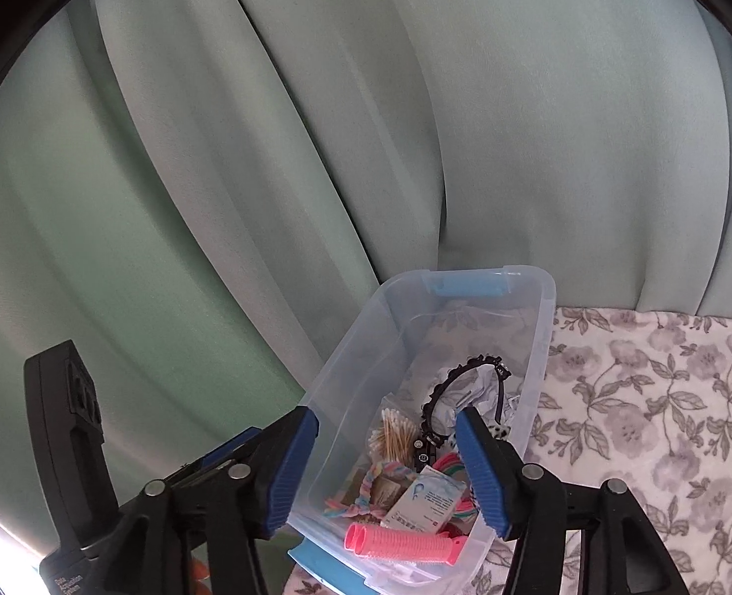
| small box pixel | column 427, row 503 |
